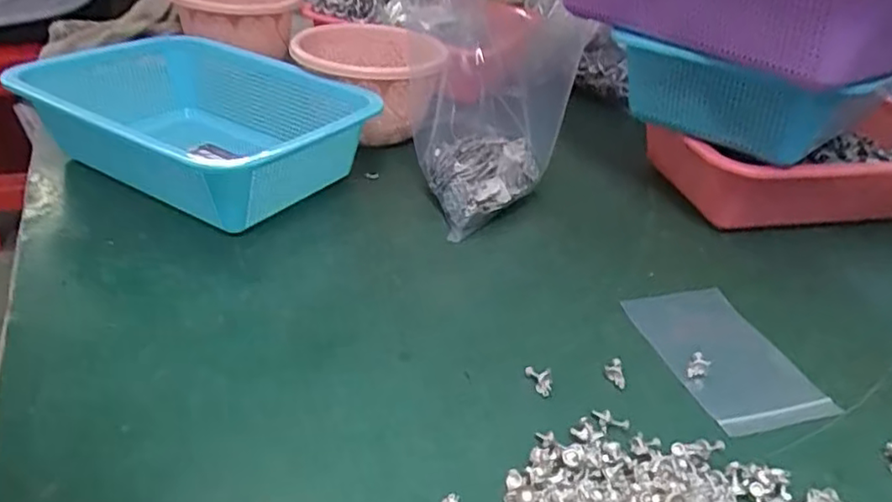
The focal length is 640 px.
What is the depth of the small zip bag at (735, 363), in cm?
41.4
